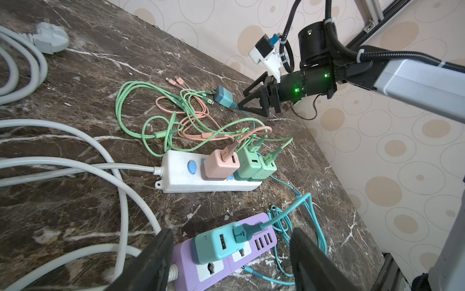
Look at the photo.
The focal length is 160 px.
(1) In a depth map coloured red for near and blue for far, would the plug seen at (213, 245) be redder than the purple power strip seen at (264, 240)?
A. no
B. yes
Solution: B
(2) If one person said the white power strip seen at (183, 179) is left of the purple power strip seen at (264, 240) and another said the purple power strip seen at (264, 240) is left of the white power strip seen at (183, 179), which claim would be right, the second claim or the first claim?
A. the second claim
B. the first claim
Solution: B
(3) Suppose a hand passes sideways just in front of the lens, blocking the white power strip seen at (183, 179) earlier than the purple power strip seen at (264, 240). From which side, right or left, did it enter?
A. right
B. left
Solution: B
